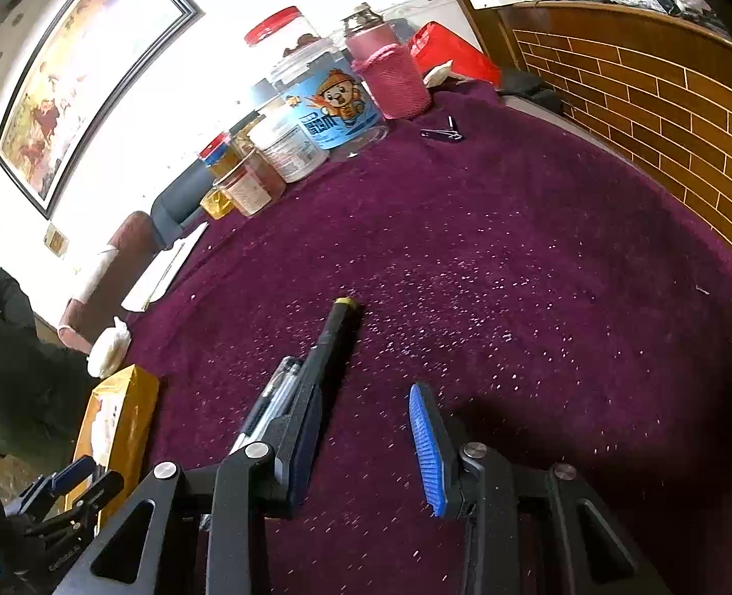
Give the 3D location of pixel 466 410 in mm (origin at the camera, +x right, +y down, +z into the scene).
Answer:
(48, 53, 135)

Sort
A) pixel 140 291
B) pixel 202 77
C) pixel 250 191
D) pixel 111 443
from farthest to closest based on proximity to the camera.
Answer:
pixel 202 77 > pixel 140 291 > pixel 250 191 > pixel 111 443

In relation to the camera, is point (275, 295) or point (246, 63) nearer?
point (275, 295)

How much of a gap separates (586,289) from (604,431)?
0.074m

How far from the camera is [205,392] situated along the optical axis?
0.814 ft

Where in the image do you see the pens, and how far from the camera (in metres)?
(272, 389), 0.194 metres

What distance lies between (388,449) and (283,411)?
0.075m

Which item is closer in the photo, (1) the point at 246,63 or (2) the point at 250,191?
(2) the point at 250,191

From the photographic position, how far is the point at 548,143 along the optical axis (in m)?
0.163

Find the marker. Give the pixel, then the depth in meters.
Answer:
[329,341], 0.189 meters

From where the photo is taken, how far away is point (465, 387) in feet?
0.468

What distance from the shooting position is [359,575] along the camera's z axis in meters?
0.103

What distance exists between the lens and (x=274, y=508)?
2.42 inches

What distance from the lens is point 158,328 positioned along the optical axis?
41.5cm

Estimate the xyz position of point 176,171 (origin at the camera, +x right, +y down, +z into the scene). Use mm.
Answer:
(-1139, -781, 1522)

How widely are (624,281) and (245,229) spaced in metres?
0.450

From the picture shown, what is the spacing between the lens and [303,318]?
9.33 inches

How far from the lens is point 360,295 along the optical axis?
0.220m

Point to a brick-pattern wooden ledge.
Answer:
[662, 109]

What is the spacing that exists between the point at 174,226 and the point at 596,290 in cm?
184.8
